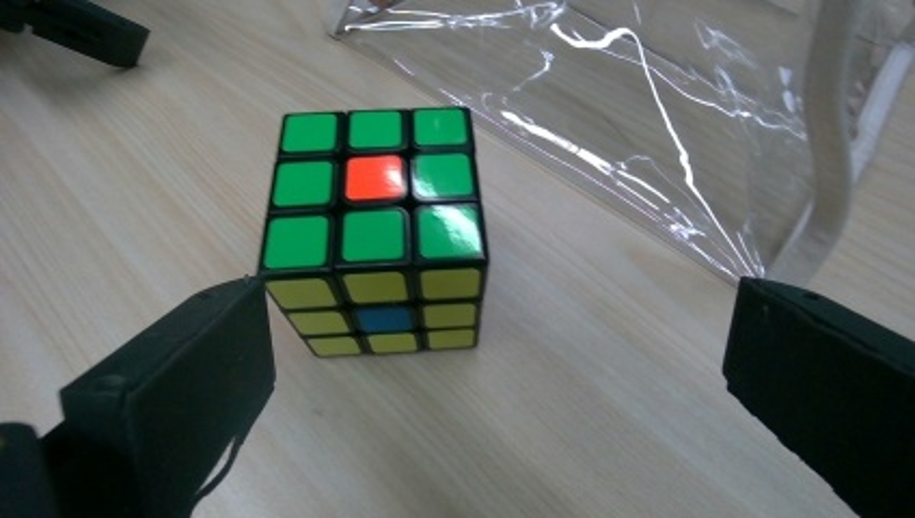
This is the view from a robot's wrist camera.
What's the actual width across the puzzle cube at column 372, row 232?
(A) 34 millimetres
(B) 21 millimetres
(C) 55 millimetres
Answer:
C
